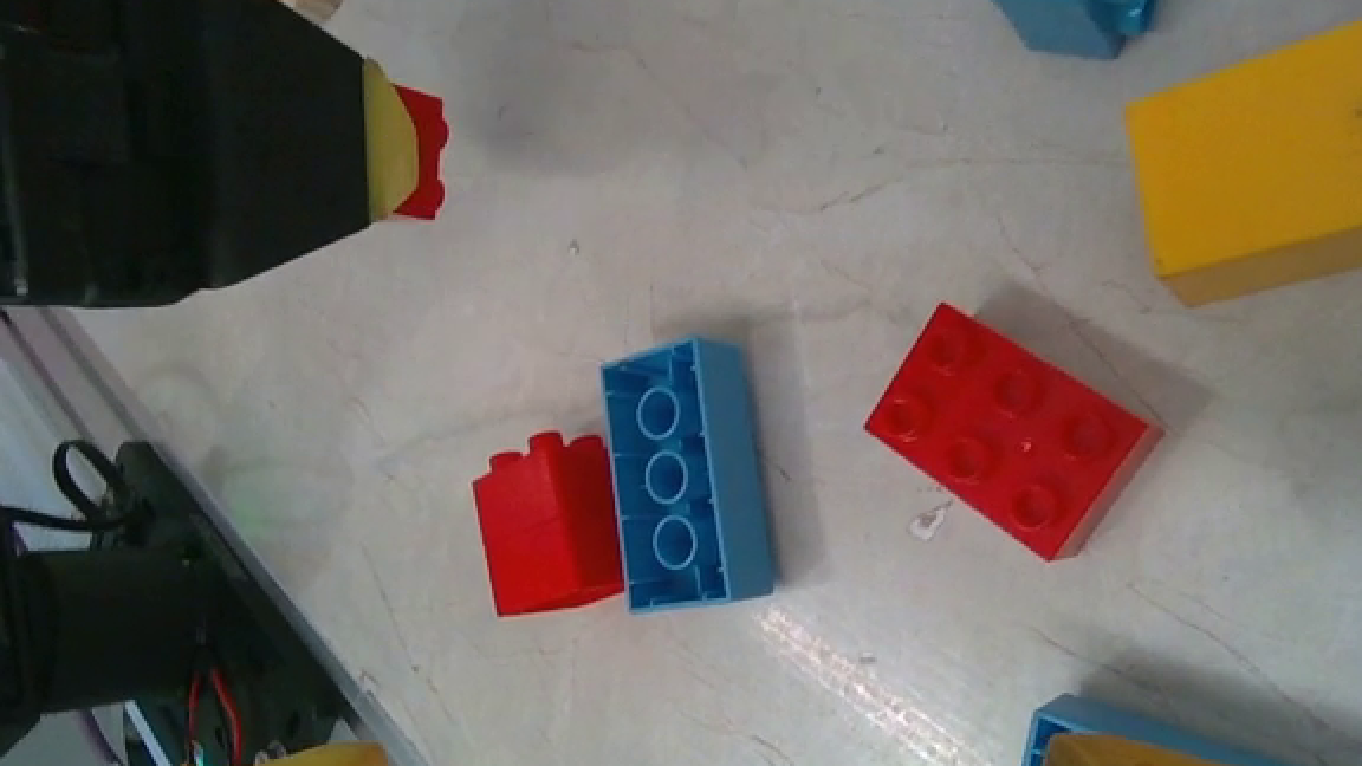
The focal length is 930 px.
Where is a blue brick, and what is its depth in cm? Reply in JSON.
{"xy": [696, 544], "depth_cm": 22.1}
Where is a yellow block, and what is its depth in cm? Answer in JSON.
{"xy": [1294, 164], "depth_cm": 14.5}
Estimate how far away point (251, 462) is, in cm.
38.6
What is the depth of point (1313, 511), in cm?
16.7
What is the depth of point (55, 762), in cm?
47.9
